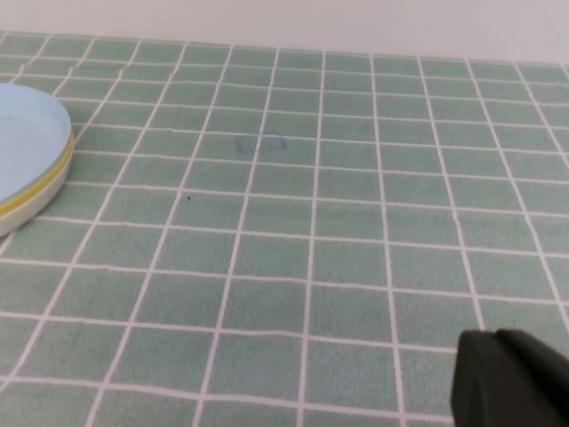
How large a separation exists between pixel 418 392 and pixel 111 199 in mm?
237

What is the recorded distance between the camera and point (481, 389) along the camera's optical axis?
91 mm

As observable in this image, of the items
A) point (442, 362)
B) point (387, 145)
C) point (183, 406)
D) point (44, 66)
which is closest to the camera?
point (183, 406)

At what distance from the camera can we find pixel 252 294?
316mm

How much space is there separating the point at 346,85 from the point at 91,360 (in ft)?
1.144

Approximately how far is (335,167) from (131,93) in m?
0.206

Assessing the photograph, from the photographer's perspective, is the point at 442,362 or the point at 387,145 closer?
the point at 442,362

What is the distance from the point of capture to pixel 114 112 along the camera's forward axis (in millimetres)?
465

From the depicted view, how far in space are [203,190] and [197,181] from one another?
1.2cm

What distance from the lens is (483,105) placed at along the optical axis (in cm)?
49.2

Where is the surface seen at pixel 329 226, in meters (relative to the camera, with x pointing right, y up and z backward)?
(0.035, -0.004, -0.363)

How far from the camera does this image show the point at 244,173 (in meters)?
0.405

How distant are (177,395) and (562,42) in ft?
1.675

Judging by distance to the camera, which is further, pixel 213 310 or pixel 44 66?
pixel 44 66

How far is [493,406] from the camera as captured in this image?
0.082m

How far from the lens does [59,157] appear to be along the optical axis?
1.185 feet

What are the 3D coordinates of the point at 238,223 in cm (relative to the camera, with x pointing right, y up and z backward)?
(-2.6, -0.3, -36.2)

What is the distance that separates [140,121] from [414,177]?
23.1 cm

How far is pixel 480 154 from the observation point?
0.434 metres

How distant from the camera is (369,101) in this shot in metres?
0.492

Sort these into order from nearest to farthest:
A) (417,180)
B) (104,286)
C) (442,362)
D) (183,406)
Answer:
(183,406) → (442,362) → (104,286) → (417,180)

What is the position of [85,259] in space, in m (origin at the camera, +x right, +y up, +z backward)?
(-0.118, -0.024, -0.333)

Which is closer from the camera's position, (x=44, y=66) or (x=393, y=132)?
(x=393, y=132)
